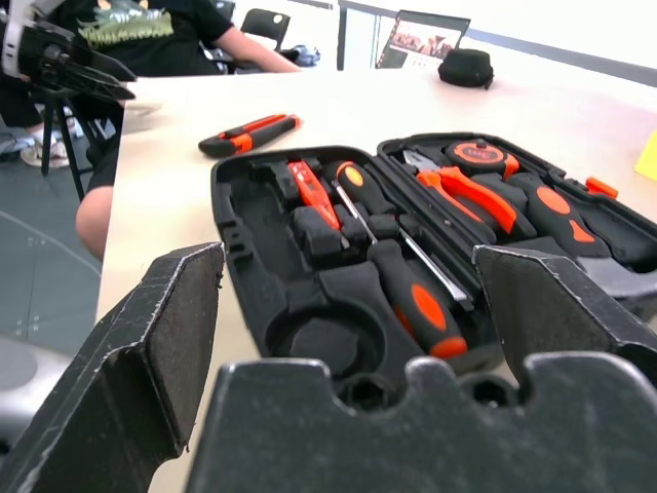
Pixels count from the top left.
Determine whether the seated person at pixel x=155, y=31 is positioned at a distance of less than 600 millimetres from the camera. Yes or no?
no
How far is pixel x=138, y=426 from where the picture was taken?
It's about 61 millimetres away.
Where along the depth axis is pixel x=568, y=157, counting from the camera?
I'd say 458 millimetres.
How much is the distance from pixel x=629, y=395 to the seated person at pixel x=155, y=31?
It comes to 1389 millimetres.
pixel x=526, y=343 vs pixel x=54, y=85, which is further away
Pixel x=54, y=85 sits farther back.
From where this photo was taken, how far away is pixel x=629, y=395?
45 millimetres, roughly.
Which is further into the scene, pixel x=488, y=285 or pixel x=397, y=344?
The farther one is pixel x=397, y=344.
What distance separates pixel x=568, y=157 from pixel x=138, y=426?
That's roughly 514 millimetres.
